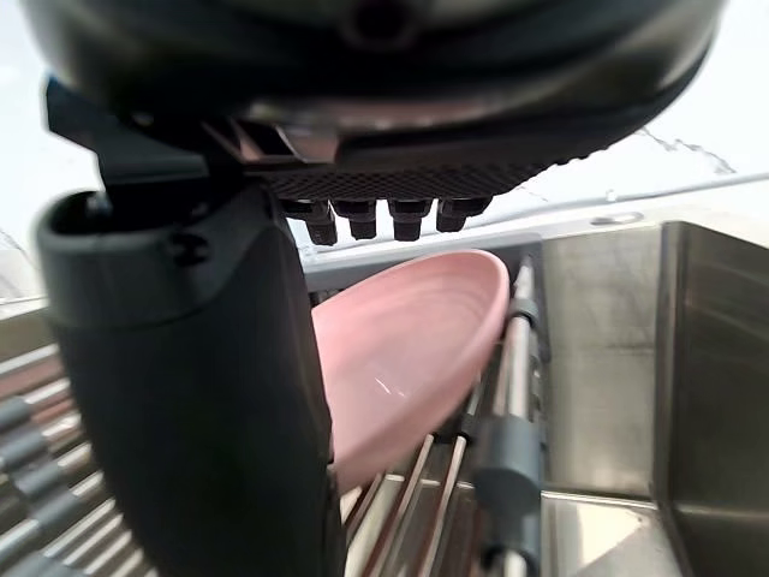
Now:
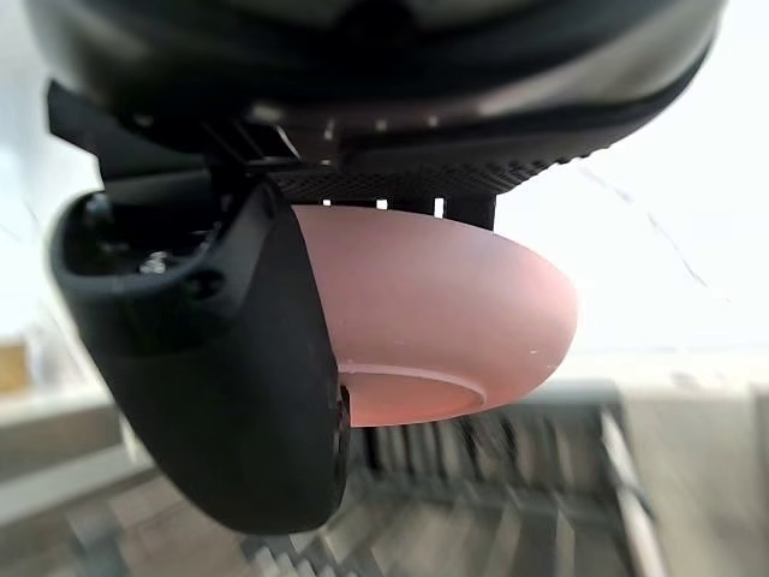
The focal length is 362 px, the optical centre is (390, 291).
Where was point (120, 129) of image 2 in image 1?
on the gripper
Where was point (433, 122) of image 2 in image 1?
on the gripper
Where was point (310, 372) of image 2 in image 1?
on the gripper
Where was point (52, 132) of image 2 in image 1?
on the gripper
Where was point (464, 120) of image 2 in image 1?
on the gripper
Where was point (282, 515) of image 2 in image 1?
on the gripper
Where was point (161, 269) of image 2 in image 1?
moved
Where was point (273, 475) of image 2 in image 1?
on the gripper
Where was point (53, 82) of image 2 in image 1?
on the gripper
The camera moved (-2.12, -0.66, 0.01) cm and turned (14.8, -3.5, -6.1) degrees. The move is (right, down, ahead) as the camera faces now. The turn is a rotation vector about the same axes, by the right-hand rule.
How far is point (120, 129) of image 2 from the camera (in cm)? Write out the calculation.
Same point in image 1: it moves with the camera, so can't triangulate
Depth by eye ≈ 5.0 cm
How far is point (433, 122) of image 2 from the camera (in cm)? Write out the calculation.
Same point in image 1: it moves with the camera, so can't triangulate
Depth by eye ≈ 5.2 cm
